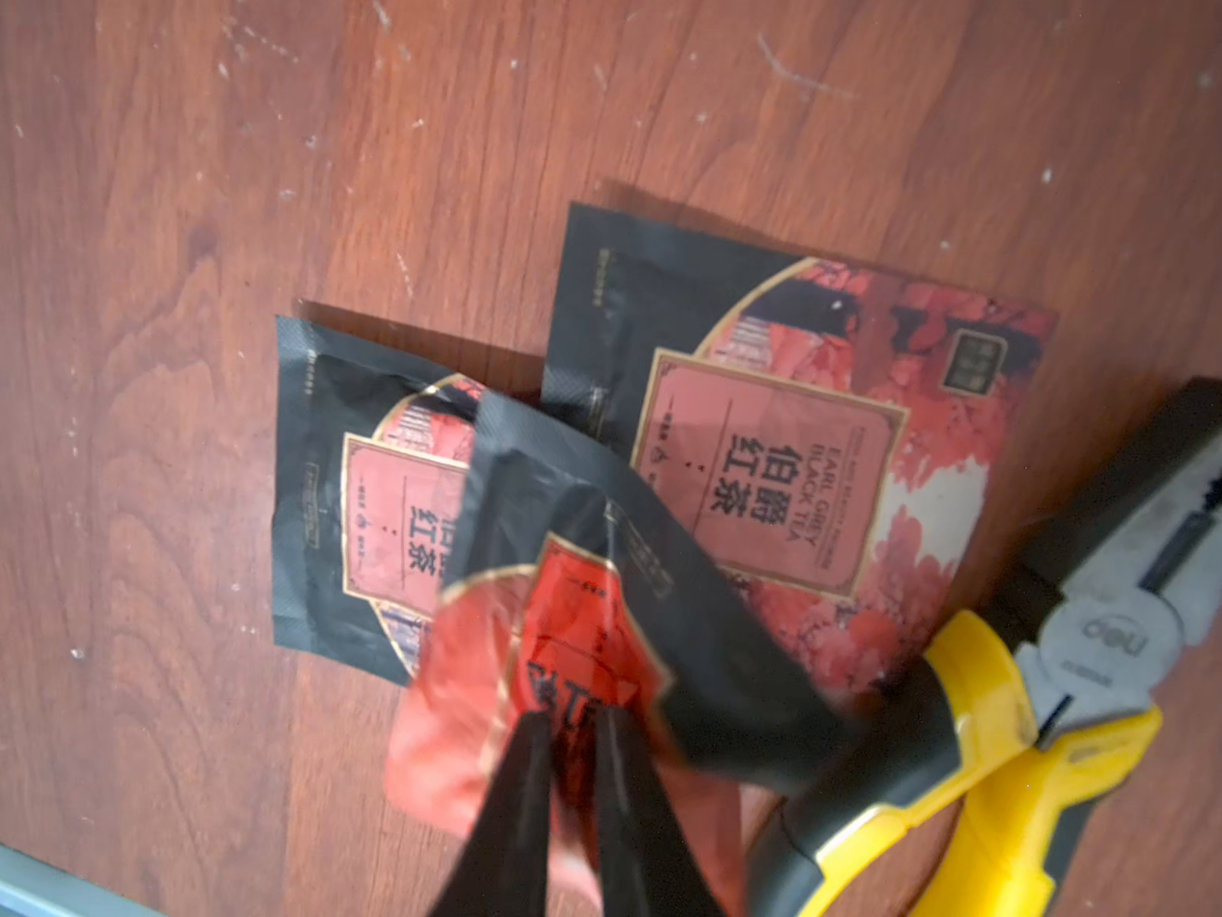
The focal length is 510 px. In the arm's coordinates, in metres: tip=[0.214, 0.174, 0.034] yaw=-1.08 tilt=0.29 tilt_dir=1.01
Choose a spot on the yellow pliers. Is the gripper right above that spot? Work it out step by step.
Yellow pliers: pixel (1059, 674)
Going straight down, the gripper lands at: (584, 745)
Offset right in the image ~ 0.083 m
Offset up in the image ~ 0.016 m
Image right, in the arm's axes = (cos(yaw), sin(yaw)) = (cos(-1.08), sin(-1.08)) = (0.471, -0.882)
Image up, in the arm's axes = (-sin(yaw), cos(yaw)) = (0.882, 0.471)
Move = offset right * image right + offset up * image up = 0.083 * (0.471, -0.882) + 0.016 * (0.882, 0.471) = (0.053, -0.066) m
Goal = tip + move = (0.214, 0.174) + (0.053, -0.066) = (0.267, 0.108) m
Distance to move = sqrt(0.053**2 + (-0.066)**2) = 0.085 m
Lined up (within 0.02 m)? 0.085 >= 0.02, so no
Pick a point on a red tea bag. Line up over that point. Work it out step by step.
Red tea bag: pixel (583, 603)
Going straight down, the gripper lands at: (584, 745)
Offset right in the image ~ -0.001 m
Offset up in the image ~ 0.023 m
Image right, in the arm's axes = (cos(yaw), sin(yaw)) = (cos(-1.08), sin(-1.08)) = (0.471, -0.882)
Image up, in the arm's axes = (-sin(yaw), cos(yaw)) = (0.882, 0.471)
Move = offset right * image right + offset up * image up = -0.001 * (0.471, -0.882) + 0.023 * (0.882, 0.471) = (0.020, 0.012) m
Goal = tip + move = (0.214, 0.174) + (0.020, 0.012) = (0.234, 0.186) m
Distance to move = sqrt(0.020**2 + 0.012**2) = 0.023 m
Lined up before moving (within 0.02 m)? 0.023 >= 0.02, so no
